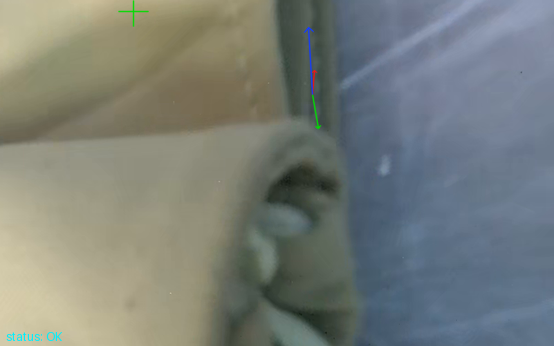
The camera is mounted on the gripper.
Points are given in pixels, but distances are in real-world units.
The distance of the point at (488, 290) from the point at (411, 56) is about 3.3 cm.
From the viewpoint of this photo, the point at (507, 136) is 7.7 cm away.
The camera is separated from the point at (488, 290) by 7.8 cm.
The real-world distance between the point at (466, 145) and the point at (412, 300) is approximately 2.3 cm.
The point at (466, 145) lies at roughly 7.9 cm from the camera.
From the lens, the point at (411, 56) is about 8.1 cm away.
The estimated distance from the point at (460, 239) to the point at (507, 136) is 1.4 cm.
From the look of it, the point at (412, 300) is 8.2 cm from the camera.
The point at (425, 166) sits 8.1 cm from the camera.
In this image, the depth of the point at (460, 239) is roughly 7.9 cm.
